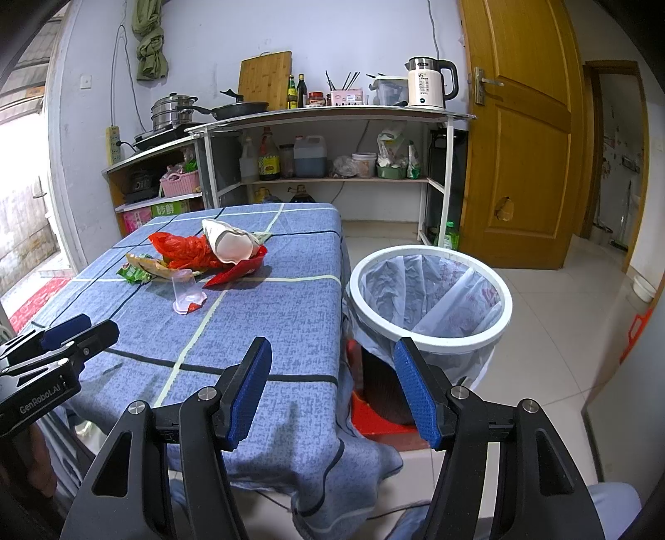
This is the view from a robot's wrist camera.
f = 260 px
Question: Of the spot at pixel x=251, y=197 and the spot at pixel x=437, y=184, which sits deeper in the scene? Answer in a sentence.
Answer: Between the spot at pixel x=251, y=197 and the spot at pixel x=437, y=184, the one lying at greater depth is the spot at pixel x=251, y=197.

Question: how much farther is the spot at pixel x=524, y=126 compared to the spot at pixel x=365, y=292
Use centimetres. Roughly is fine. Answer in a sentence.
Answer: The range offset of the spot at pixel x=524, y=126 beyond the spot at pixel x=365, y=292 is 36 centimetres.

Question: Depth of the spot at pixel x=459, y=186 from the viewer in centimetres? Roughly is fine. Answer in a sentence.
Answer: Seen from the camera, the spot at pixel x=459, y=186 lies at a depth of 102 centimetres.

